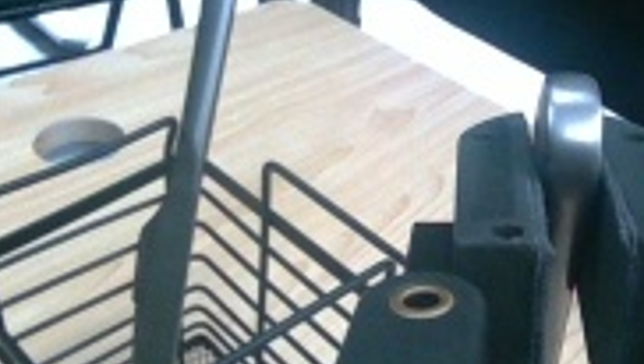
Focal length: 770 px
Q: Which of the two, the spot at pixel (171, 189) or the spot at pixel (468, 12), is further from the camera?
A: The spot at pixel (468, 12).
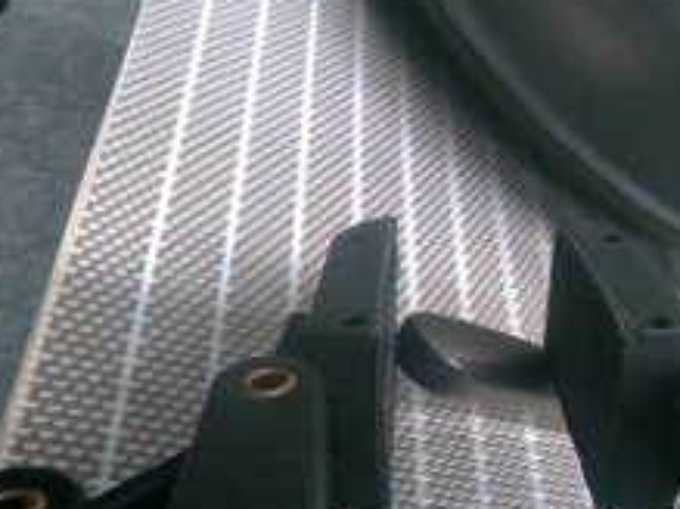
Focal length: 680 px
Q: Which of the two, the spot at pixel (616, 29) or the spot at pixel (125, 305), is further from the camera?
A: The spot at pixel (616, 29).
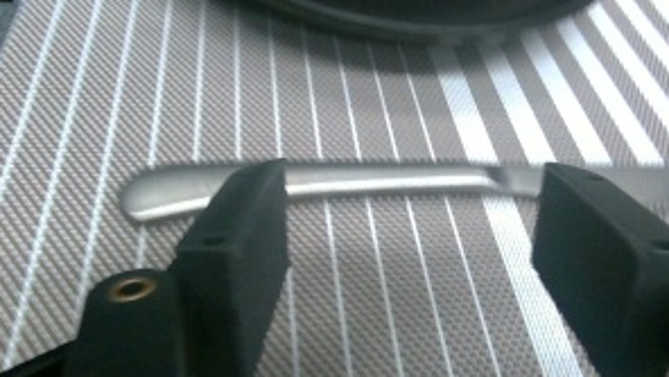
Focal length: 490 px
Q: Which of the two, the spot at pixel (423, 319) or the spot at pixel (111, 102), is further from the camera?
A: The spot at pixel (111, 102).
